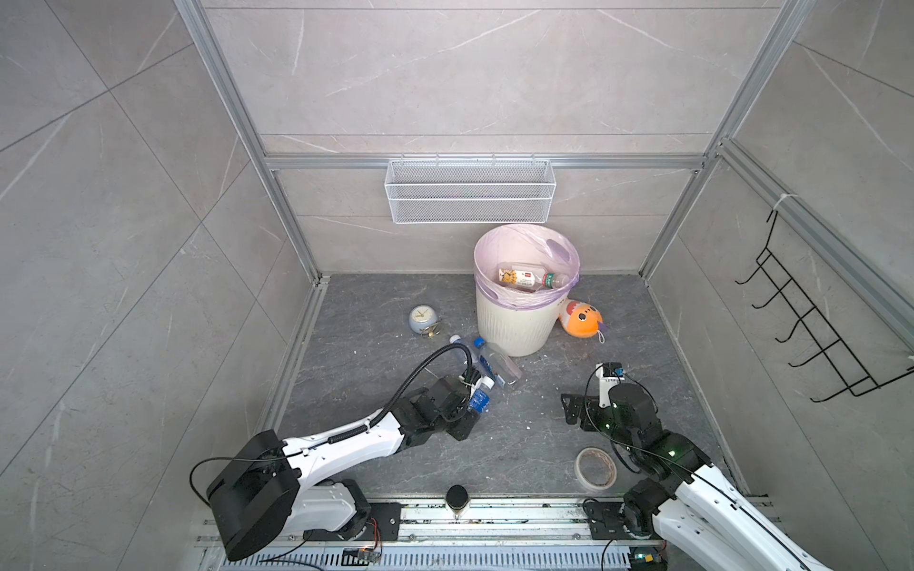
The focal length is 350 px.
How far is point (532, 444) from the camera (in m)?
0.858
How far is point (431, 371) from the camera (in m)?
0.987
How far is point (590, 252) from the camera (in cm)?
119.6
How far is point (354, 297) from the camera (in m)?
1.163
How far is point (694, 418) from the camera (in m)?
0.905
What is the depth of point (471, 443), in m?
0.866
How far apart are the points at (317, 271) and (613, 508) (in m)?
1.134
